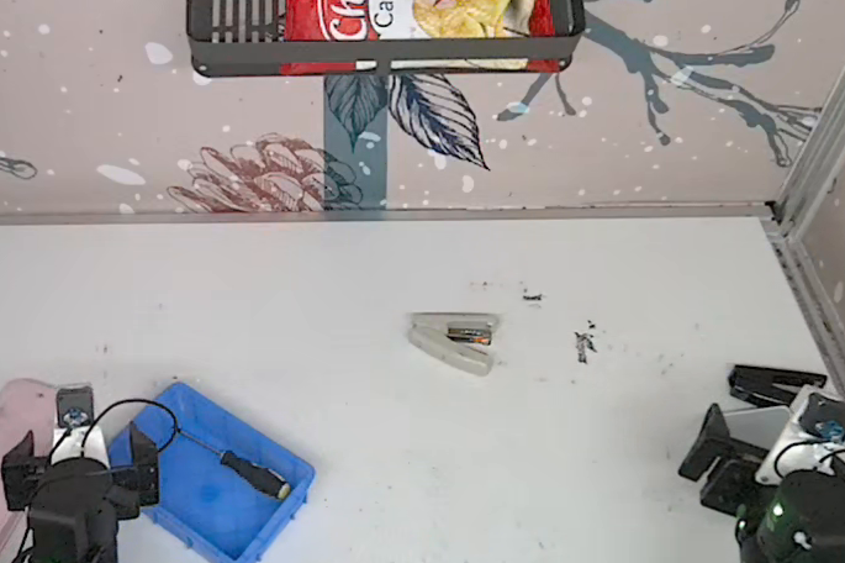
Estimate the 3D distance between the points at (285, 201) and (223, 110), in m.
0.169
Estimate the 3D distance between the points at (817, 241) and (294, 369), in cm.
76.9
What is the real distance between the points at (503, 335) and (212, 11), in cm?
51.0
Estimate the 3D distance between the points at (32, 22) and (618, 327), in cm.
79.7
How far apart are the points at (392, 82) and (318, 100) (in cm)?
9.7
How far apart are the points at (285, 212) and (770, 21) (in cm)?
65.4
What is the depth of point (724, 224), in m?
1.236
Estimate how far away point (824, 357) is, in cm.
109.8
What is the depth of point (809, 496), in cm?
66.9
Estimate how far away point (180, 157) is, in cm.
121.5
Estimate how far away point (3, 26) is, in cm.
105.8
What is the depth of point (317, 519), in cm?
95.5
